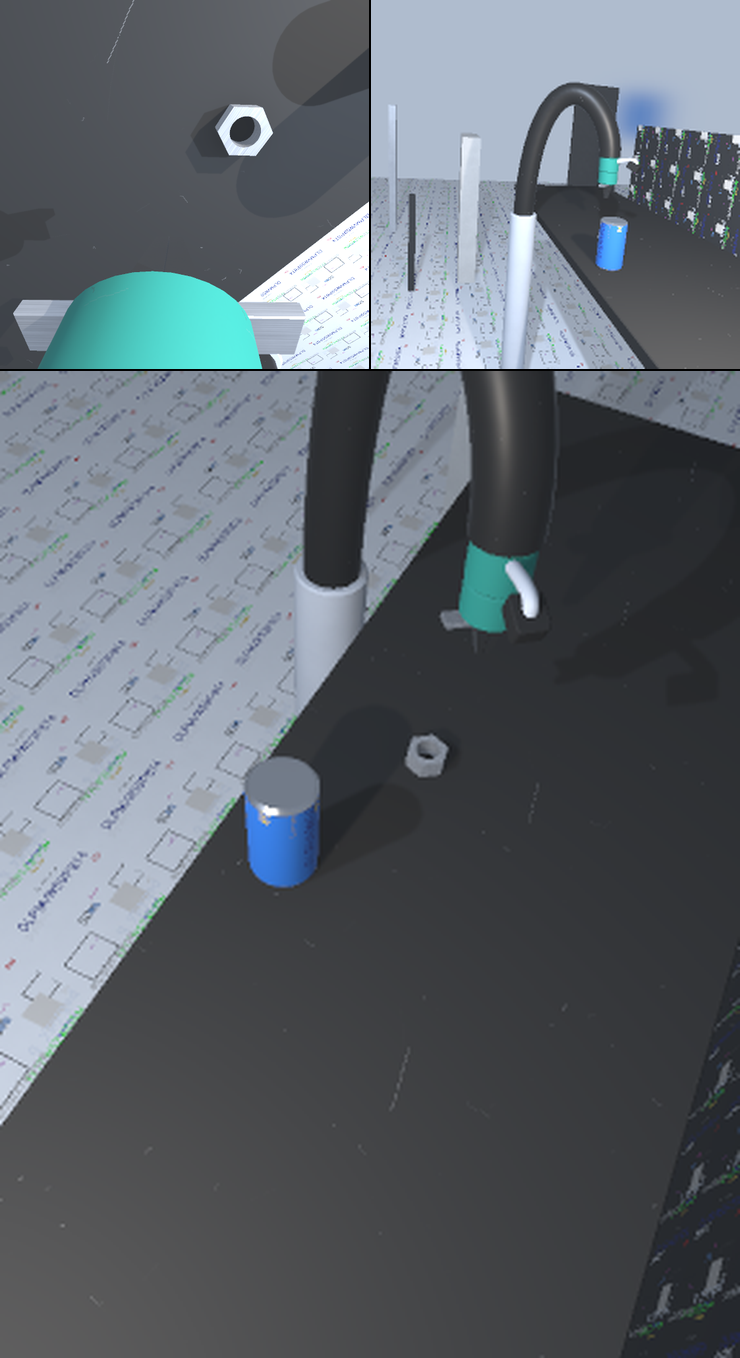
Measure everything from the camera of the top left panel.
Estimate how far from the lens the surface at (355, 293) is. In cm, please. 129.8 cm.
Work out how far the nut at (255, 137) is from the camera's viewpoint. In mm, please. 207 mm.
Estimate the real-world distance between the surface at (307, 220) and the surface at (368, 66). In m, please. 0.143 m.
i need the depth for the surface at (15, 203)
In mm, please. 248 mm.
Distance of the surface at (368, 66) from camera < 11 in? Yep.
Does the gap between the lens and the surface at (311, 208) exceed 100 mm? Yep.
